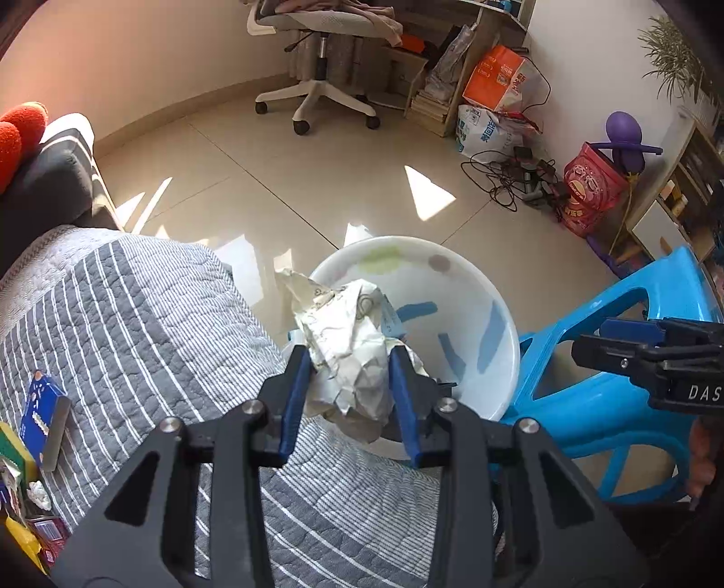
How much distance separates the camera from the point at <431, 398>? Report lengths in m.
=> Looks like 0.081 meters.
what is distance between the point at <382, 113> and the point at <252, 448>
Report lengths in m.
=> My estimate is 1.452 meters.
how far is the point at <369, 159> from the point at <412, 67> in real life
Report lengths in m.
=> Just about 0.843 meters.
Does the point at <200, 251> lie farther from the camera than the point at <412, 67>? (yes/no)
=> No
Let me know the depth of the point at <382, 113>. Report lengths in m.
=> 1.189 meters, roughly.
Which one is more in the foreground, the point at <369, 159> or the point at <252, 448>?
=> The point at <252, 448> sits closer.
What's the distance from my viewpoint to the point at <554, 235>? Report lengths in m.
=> 0.844 meters or so.
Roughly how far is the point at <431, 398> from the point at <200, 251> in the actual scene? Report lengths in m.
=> About 0.310 meters apart.
